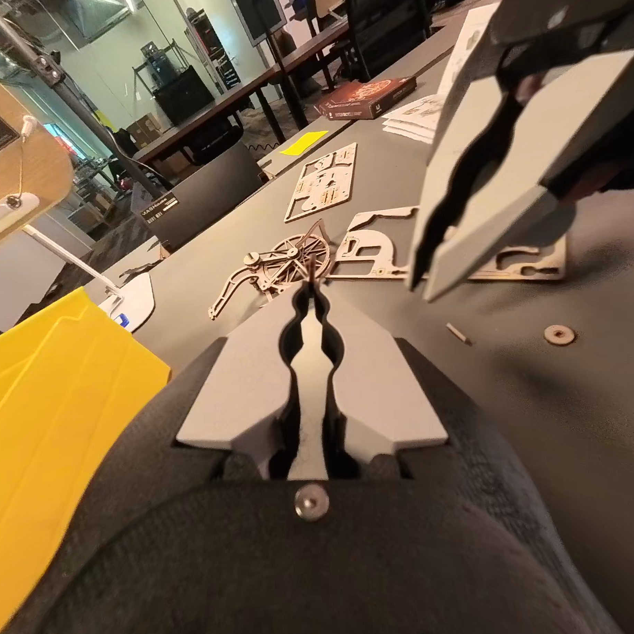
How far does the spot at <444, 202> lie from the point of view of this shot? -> 13.5 cm
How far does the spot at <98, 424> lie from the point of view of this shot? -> 18.1 cm
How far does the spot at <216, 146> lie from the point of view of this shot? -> 251.8 cm
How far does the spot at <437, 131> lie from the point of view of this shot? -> 14.6 cm
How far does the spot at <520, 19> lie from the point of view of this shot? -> 11.4 cm
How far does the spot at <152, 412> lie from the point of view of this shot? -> 7.0 cm
